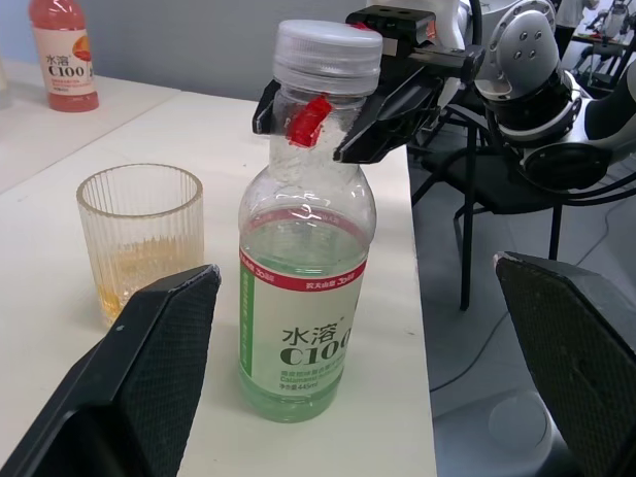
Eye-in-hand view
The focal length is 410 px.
Compare pixel [162, 338] with pixel [299, 132]: which one is closer to the camera?
a. pixel [162, 338]
b. pixel [299, 132]
Answer: a.
What distance is pixel [307, 374] from the camera at?
a. 0.211 m
b. 0.117 m
Answer: a.
Distance from camera: which is greater, pixel [500, 144] or pixel [8, 82]?
a. pixel [8, 82]
b. pixel [500, 144]
Answer: a.
